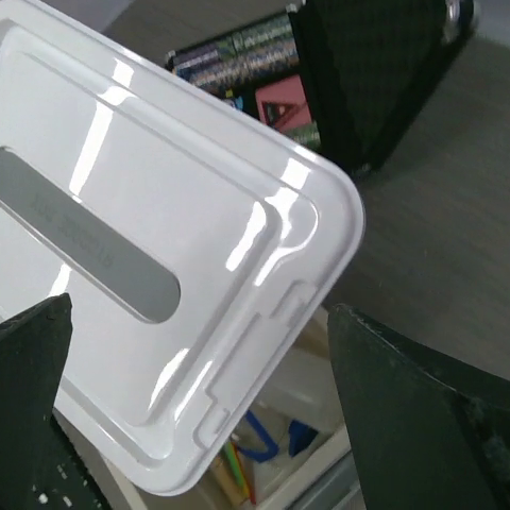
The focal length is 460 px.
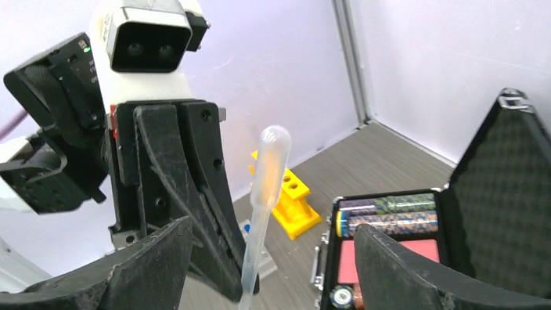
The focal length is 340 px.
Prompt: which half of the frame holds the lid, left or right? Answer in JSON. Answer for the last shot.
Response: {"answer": "right"}

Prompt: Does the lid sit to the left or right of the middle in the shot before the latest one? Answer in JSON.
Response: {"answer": "left"}

